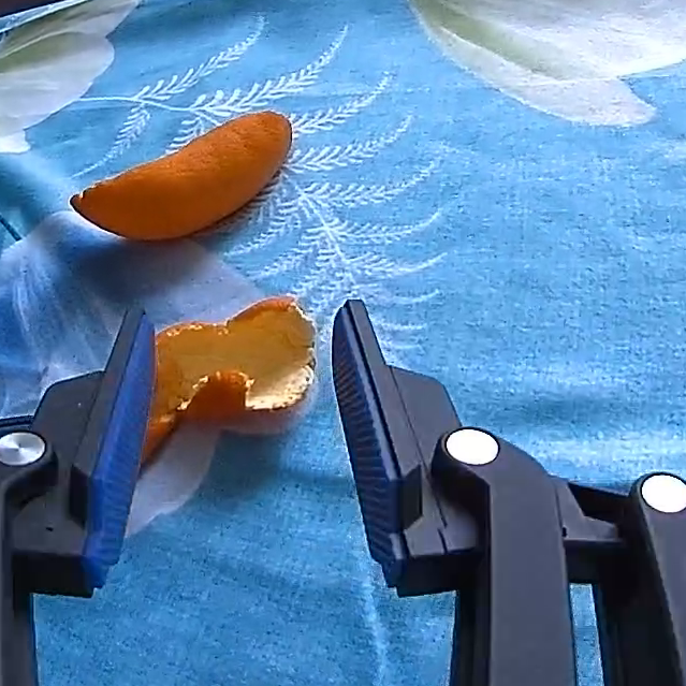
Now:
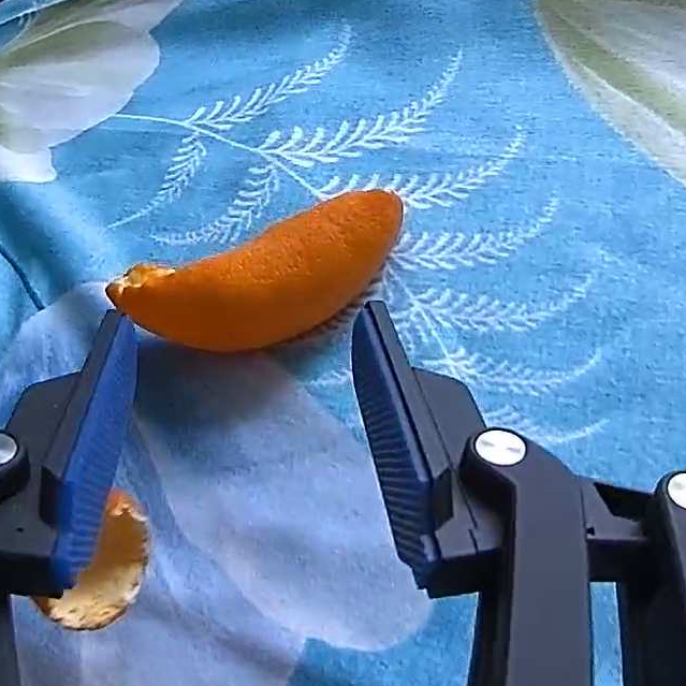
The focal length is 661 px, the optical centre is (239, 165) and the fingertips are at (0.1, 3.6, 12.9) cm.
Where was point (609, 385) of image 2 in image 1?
[446, 231]
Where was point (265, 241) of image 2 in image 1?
[187, 149]
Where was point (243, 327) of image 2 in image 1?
[171, 215]
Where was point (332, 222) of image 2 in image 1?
[235, 133]
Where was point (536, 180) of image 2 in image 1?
[396, 106]
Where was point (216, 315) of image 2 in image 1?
[149, 206]
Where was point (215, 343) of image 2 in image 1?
[150, 232]
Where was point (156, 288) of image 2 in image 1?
[103, 191]
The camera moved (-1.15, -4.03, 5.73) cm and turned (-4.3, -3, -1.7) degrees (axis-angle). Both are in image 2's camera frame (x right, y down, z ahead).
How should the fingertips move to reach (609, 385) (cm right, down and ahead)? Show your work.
Match in image 1: (446, 231)
Lens distortion: too large to triangulate
Depth ≈ 12.0 cm
Right of the camera ≈ 7.9 cm
Down from the camera ≈ 4.7 cm
Offset = (right, down, depth) - fingertips = (7.9, 4.7, 12.0) - (0.1, 3.6, 12.9) = (7.8, 1.1, -0.9) cm
Is that point where the fingertips would close? no
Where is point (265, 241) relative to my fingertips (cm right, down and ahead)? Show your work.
Match in image 1: (187, 149)
Lens distortion: small
Corrected for the turn = (187, 149) rotated by (4.3, 3, 1.7) degrees = (223, 98)
Parallax in y = 98 - 241 = -143 px
Pixels from centre = 98 - 165 = -67 px
Depth = (focal length × move down - pixels from centre × move ahead) / parallax = (661 × (-4.03) - (-67) × 5.73) / (-143) = (-2663.83 - (-383.91)) / (-143) = -2279.92 / (-143) = 15.9 cm
Right of the camera = (x - centre x) × depth / focal length = (265 - 239) × 15.9 / 661 = 0.6 cm
Down from the camera = (y - centre y) × depth / focal length = (241 - 165) × 15.9 / 661 = 1.8 cm
Offset = (right, down, depth) - fingertips = (0.6, 1.8, 15.9) - (0.1, 3.6, 12.9) = (0.5, -1.8, 3.0) cm
Is that point where the fingertips would close? no
